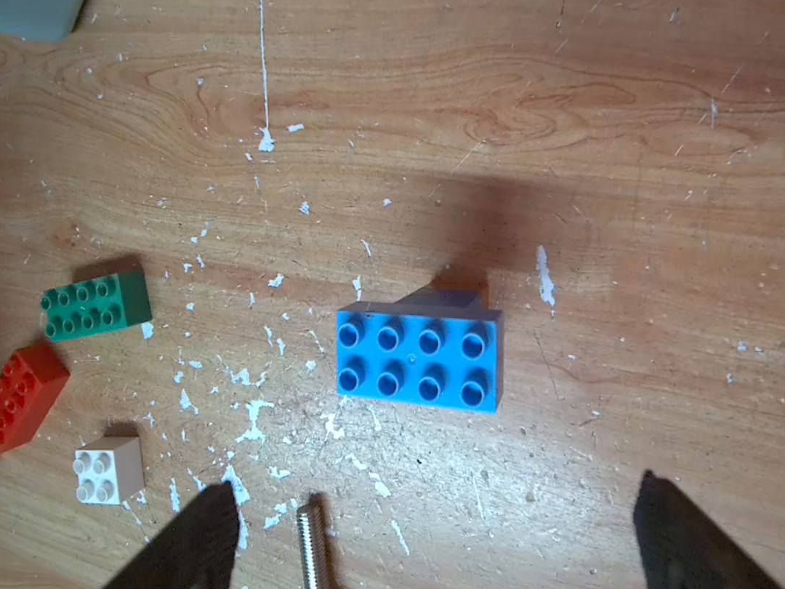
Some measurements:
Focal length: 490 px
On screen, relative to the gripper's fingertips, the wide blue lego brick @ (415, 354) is higher.
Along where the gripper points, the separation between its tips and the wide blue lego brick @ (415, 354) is 8.2 cm.
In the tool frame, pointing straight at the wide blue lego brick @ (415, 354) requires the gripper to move down.
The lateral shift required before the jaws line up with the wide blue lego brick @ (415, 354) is 0.9 cm left.
